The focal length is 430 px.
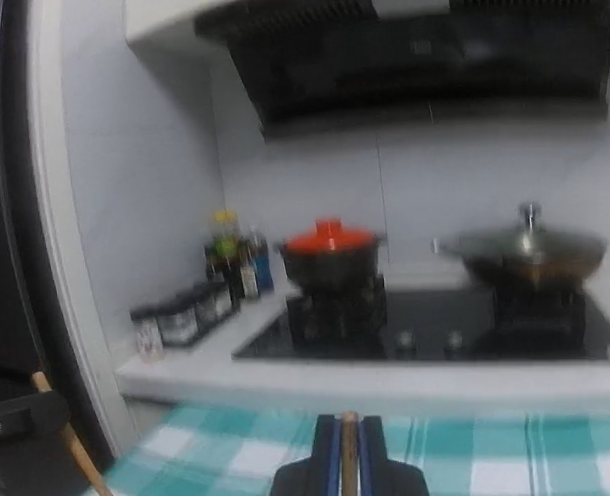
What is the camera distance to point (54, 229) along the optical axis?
2.326 feet

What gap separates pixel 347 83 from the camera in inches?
38.06

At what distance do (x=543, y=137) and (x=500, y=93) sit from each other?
0.185 m

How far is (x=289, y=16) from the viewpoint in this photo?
80.8 centimetres

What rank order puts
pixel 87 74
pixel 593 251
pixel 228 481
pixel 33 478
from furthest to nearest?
pixel 33 478 > pixel 87 74 > pixel 593 251 > pixel 228 481

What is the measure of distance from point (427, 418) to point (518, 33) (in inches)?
31.70

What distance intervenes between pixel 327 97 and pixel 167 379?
0.730 meters

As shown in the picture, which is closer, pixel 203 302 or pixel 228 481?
pixel 228 481

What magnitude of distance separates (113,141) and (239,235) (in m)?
0.463

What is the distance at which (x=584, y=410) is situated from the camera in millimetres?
496

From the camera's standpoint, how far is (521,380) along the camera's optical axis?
1.869 ft

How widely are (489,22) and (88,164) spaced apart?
0.882m

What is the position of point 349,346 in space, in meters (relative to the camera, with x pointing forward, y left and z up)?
(0.782, -0.082, -0.183)

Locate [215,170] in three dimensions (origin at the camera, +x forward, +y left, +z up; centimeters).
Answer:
(124.8, 26.7, 23.4)

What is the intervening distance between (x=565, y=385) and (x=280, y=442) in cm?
44.4

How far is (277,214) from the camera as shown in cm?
125.0

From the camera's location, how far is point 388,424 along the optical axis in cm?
60.1

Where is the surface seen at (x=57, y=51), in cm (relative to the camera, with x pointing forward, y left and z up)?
(69.0, 49.6, 41.0)

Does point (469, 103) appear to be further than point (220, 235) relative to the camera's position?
No

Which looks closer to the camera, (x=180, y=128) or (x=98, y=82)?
(x=98, y=82)

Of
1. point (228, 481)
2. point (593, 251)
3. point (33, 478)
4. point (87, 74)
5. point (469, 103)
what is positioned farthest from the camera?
point (33, 478)

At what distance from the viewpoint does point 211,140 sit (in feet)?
4.050

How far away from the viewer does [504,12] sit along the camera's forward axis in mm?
747
